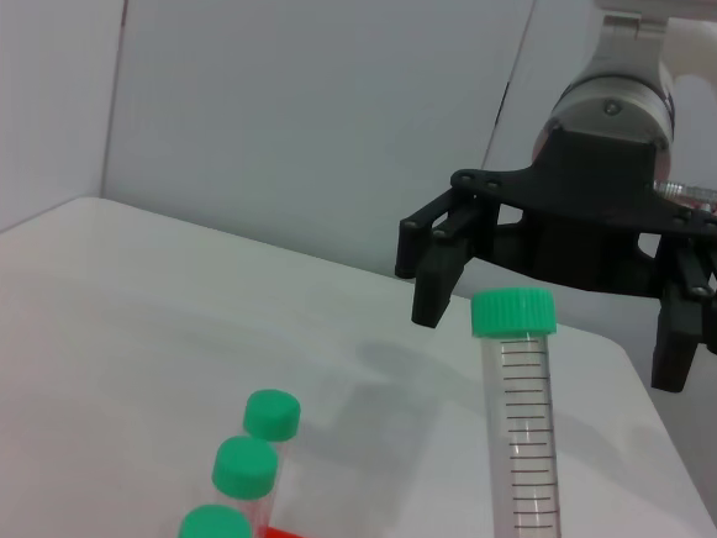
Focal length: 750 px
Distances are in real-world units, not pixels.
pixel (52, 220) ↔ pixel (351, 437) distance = 38.9 cm
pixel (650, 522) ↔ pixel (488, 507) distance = 11.7 cm
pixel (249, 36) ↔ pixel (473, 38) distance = 21.9 cm
